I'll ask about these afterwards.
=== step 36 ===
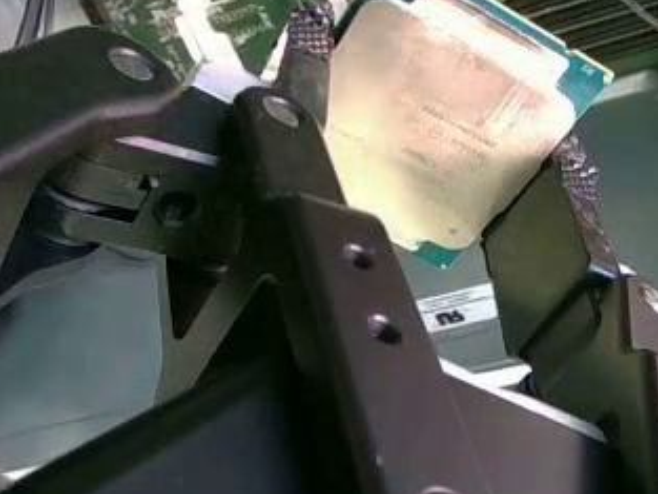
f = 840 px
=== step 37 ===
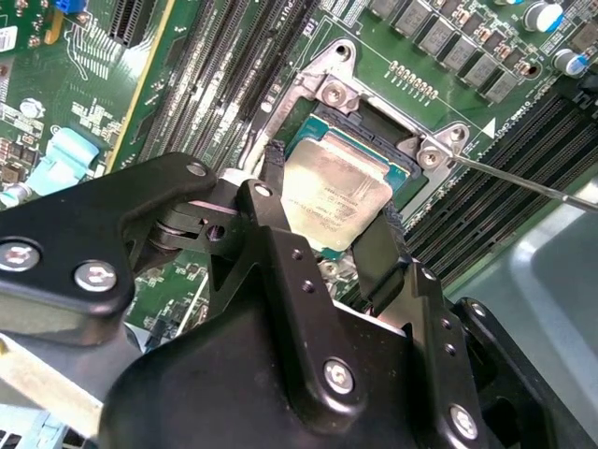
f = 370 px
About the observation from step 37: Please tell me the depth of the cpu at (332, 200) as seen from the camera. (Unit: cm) ~14.6 centimeters
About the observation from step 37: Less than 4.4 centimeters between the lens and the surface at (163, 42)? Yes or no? no
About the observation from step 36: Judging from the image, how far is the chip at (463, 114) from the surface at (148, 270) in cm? ~23.8 centimeters
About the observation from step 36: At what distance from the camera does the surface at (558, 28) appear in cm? ~31.8 centimeters
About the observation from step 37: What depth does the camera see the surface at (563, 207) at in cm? ~16.4 centimeters
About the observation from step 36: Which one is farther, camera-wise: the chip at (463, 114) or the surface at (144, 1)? the surface at (144, 1)
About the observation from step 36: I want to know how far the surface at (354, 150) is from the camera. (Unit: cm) ~14.7 centimeters
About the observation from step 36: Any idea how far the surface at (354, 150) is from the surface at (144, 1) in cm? ~21.0 centimeters
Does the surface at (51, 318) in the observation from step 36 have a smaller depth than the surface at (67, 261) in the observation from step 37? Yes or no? no
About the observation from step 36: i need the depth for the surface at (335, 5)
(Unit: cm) ~30.8 centimeters
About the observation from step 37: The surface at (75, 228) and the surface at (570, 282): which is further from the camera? the surface at (570, 282)
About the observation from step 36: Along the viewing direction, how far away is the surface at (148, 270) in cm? ~35.5 centimeters
